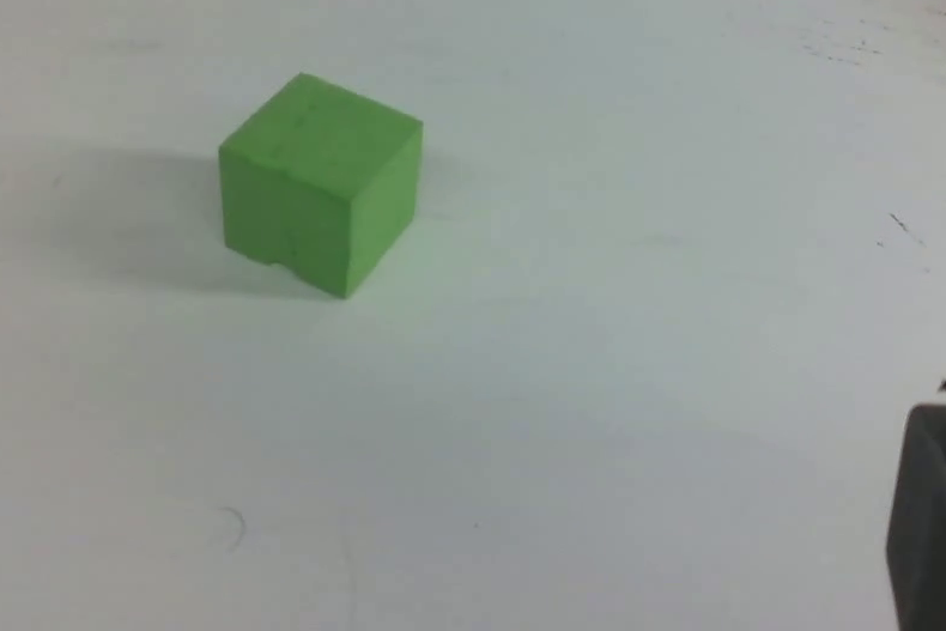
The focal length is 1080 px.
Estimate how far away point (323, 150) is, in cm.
25.2
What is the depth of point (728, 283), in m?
0.294
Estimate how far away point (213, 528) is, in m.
0.219
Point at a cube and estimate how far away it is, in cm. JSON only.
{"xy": [322, 153], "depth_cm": 25.1}
